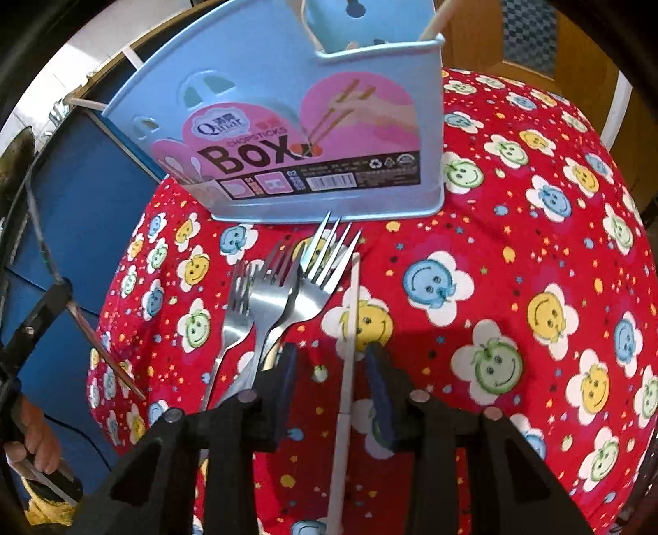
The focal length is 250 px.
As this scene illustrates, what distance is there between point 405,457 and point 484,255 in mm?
116

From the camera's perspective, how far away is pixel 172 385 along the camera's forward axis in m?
0.155

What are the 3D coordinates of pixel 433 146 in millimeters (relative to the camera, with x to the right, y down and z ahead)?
(49, -66, 99)

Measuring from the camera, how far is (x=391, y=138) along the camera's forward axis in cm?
9.6

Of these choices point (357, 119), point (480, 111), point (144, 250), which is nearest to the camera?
point (357, 119)

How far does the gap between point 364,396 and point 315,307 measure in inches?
2.21

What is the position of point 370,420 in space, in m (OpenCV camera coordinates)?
(0.021, 0.067, 0.112)

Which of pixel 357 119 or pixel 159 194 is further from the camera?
pixel 159 194

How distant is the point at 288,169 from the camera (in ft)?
0.406

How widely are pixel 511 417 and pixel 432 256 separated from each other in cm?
10.0

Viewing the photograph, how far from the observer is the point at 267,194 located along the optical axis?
0.148m

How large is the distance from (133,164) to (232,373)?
0.573m

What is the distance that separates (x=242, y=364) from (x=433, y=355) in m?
0.110

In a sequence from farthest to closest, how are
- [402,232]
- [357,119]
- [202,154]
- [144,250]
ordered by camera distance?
[144,250]
[402,232]
[202,154]
[357,119]

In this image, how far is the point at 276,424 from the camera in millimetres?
70

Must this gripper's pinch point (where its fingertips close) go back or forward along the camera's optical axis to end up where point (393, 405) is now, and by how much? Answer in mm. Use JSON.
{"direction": "back", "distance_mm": 55}

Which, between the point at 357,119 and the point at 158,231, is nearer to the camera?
the point at 357,119

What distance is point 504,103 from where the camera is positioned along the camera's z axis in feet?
0.540

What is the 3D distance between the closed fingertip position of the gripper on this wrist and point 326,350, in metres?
0.005

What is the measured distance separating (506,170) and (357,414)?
0.630 ft

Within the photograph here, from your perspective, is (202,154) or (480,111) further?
(480,111)

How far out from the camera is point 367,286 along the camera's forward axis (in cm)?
13.9

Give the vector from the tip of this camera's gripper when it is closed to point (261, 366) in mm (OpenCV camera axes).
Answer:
(-41, 10, 9)

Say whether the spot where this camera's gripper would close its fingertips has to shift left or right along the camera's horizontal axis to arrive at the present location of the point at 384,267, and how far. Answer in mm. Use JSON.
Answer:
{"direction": "right", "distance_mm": 30}

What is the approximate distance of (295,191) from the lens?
142 millimetres

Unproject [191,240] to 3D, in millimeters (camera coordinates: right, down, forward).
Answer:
(-129, -43, 207)

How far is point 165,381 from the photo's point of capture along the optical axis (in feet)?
0.523
